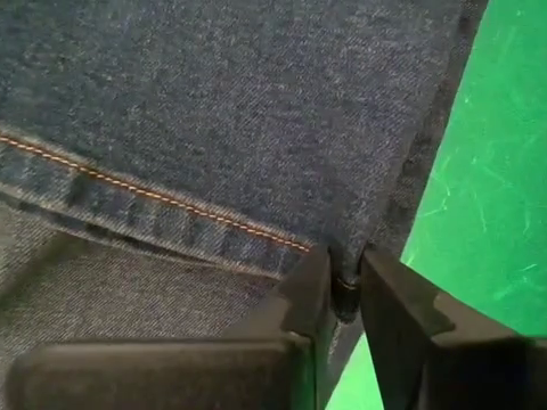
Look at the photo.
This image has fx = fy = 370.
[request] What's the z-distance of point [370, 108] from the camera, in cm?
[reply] 12.7 cm
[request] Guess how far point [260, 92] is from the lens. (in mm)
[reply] 124 mm
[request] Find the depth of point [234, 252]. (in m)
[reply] 0.121 m
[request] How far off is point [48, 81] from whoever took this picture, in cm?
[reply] 11.8 cm
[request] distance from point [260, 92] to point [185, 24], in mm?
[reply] 32 mm
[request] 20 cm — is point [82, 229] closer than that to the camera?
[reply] yep
